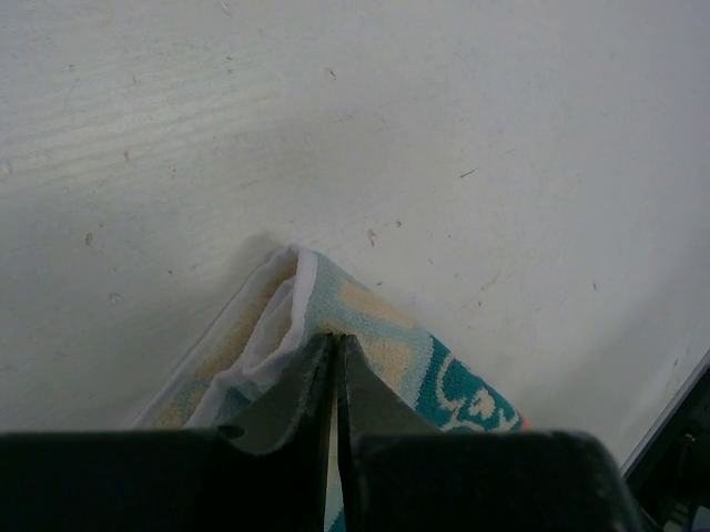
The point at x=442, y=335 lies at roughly 21.0 cm from the camera.
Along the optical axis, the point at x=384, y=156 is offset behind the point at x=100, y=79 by 5.8 cm.
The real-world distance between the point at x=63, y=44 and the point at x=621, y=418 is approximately 39.5 cm.
